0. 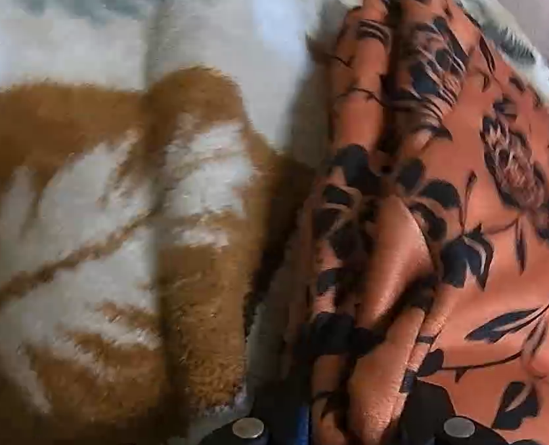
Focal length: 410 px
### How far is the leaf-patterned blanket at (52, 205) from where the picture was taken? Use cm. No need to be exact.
Approximately 10 centimeters.

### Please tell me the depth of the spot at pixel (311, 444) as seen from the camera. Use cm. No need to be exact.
Approximately 8 centimeters.

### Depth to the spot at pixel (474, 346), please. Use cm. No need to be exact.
Approximately 12 centimeters.

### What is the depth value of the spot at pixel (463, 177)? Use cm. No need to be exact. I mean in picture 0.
Approximately 13 centimeters.

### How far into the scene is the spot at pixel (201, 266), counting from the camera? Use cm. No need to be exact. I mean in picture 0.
Approximately 10 centimeters.

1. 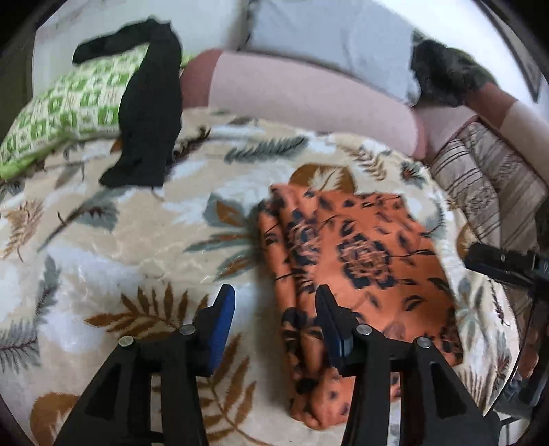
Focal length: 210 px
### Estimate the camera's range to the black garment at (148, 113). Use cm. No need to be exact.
Approximately 28 centimeters.

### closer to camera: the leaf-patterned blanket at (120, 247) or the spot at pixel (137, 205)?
The leaf-patterned blanket at (120, 247).

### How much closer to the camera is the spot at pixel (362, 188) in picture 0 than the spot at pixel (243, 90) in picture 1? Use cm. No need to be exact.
27 centimeters.

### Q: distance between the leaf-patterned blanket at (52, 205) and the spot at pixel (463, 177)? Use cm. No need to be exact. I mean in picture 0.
Approximately 13 centimeters.

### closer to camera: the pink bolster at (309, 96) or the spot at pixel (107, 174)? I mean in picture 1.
The spot at pixel (107, 174).

